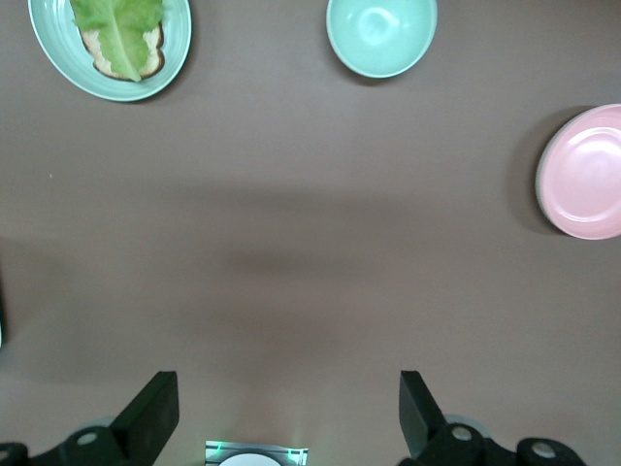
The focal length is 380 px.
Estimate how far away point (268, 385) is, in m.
0.675
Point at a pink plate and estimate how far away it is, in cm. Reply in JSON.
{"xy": [587, 172], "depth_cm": 56.7}
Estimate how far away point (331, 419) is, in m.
0.702
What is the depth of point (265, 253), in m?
0.599
